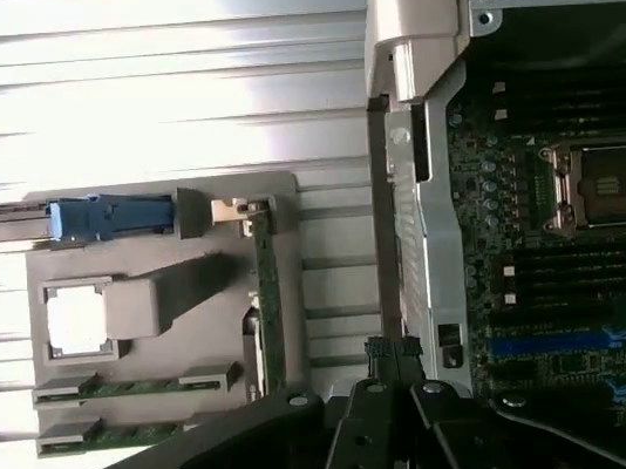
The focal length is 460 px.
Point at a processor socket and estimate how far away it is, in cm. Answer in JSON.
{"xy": [607, 177], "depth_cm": 35.4}
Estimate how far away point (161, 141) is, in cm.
37.1
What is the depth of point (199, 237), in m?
0.362
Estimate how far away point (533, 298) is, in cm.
35.3
